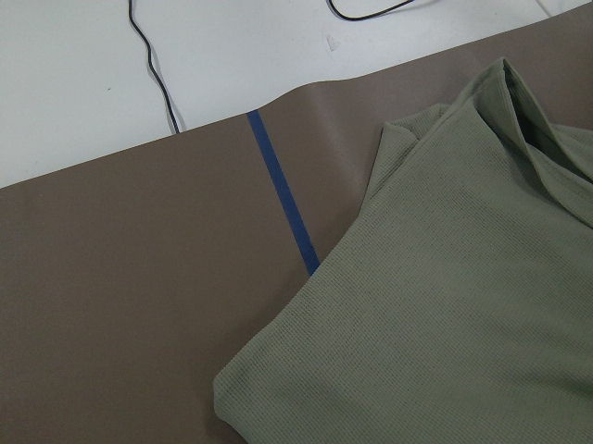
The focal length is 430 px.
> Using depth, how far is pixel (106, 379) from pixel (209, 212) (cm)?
about 14 centimetres
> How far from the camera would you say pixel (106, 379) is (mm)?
about 286 millimetres
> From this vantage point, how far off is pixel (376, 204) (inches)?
about 13 inches
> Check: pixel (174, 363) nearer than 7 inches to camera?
no
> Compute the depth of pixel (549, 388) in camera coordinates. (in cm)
about 27 centimetres
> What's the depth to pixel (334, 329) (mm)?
about 292 millimetres
